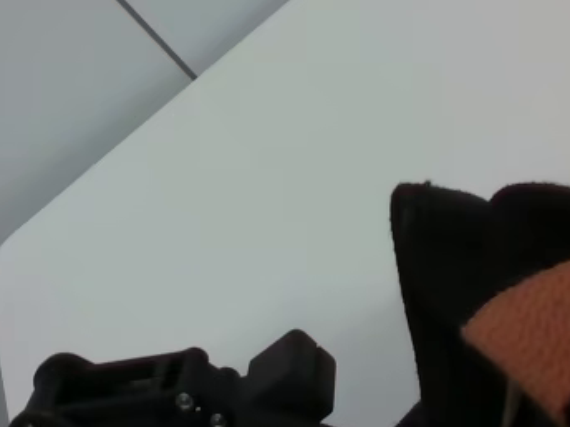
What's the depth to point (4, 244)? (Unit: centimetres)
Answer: Around 66.6 centimetres
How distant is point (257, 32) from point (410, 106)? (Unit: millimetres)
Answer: Around 161 millimetres
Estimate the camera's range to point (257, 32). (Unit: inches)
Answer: Around 25.3 inches
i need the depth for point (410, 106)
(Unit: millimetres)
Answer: Around 517 millimetres
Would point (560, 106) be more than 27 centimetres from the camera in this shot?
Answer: Yes
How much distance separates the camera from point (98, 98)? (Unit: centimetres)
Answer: Around 66.3 centimetres
